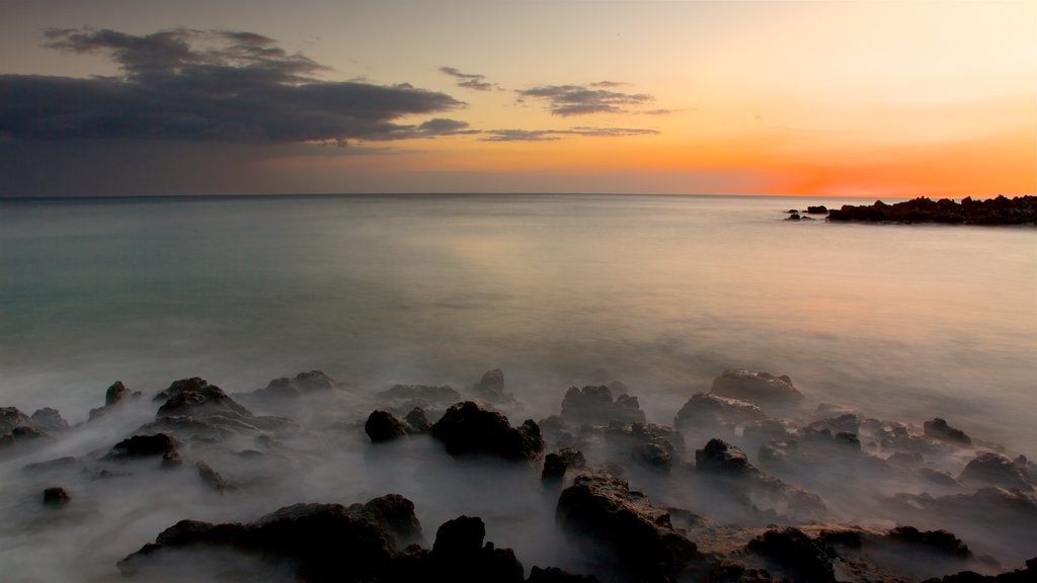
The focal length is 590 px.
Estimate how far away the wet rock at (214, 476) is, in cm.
455.5
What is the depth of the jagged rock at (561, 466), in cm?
459.8
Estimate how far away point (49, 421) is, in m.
5.797
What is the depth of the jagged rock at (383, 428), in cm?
528.1
